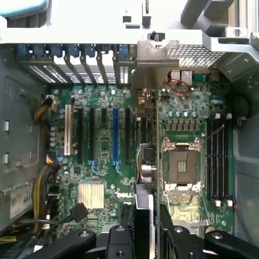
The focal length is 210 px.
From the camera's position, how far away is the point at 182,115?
37.7 cm

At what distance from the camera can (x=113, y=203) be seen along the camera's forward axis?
36.8 cm

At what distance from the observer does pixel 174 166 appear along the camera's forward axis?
372mm

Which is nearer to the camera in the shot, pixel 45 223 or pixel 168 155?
pixel 45 223

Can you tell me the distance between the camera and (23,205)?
0.971 ft

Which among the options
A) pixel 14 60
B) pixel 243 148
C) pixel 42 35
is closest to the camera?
pixel 42 35

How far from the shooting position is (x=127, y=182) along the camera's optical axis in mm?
371

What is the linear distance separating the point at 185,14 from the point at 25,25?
11.75 inches

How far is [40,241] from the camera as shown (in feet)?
1.107

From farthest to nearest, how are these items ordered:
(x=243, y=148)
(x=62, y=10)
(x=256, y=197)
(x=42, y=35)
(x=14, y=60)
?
(x=62, y=10) > (x=243, y=148) > (x=256, y=197) > (x=14, y=60) > (x=42, y=35)

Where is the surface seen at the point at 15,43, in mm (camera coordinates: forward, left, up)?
(227, 123, 93)

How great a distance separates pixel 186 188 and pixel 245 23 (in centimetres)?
33.3

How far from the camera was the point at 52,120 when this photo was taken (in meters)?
0.374

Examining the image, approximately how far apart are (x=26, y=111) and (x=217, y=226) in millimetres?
366

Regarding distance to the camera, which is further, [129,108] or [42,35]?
[129,108]

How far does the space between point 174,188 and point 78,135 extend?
0.628ft

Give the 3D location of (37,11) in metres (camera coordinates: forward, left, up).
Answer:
(0.375, 0.164, 0.210)

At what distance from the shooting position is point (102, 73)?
1.032 ft

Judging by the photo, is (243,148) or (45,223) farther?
(243,148)

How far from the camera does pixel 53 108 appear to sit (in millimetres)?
355

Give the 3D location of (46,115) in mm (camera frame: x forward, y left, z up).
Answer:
(364, 144, 25)

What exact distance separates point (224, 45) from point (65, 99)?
0.263 m

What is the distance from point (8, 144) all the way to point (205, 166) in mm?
310
